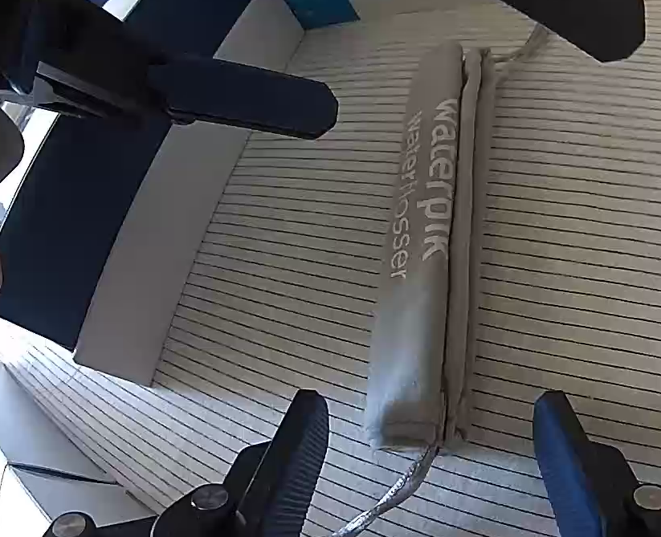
From this vantage point, how far off is pixel [239, 38]?
By my estimate, pixel [239, 38] is 227mm from the camera.
Camera-to-pixel [452, 384] range?
Pixel [452, 384] lies at roughly 136mm from the camera.
distance from camera to pixel [153, 243]?
The estimated depth of pixel [153, 243] from the camera is 203mm.
Pixel [243, 190] is how far from the camera?
The camera depth at pixel [243, 190] is 222mm.
